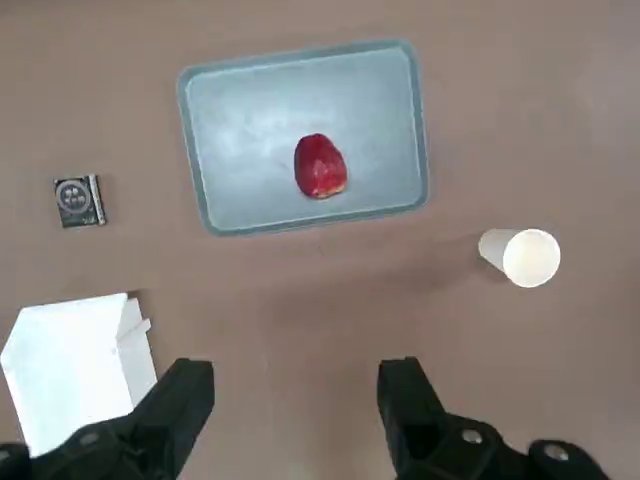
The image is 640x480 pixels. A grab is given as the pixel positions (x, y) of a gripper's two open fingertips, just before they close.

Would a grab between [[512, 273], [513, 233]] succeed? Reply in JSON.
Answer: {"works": false, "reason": "too_narrow"}

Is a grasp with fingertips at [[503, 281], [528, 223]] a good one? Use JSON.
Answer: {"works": true}

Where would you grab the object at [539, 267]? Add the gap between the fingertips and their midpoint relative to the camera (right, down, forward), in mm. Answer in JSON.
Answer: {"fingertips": [[505, 283], [531, 224]], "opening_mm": 90, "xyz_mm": [277, 14, 544]}

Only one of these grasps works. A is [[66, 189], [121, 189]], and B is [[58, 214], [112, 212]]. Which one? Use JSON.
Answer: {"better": "B", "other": "finger_hits_object"}

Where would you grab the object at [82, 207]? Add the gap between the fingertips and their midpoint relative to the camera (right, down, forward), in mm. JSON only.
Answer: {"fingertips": [[72, 174], [85, 230]], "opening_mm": 85, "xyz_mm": [-366, -63, 576]}

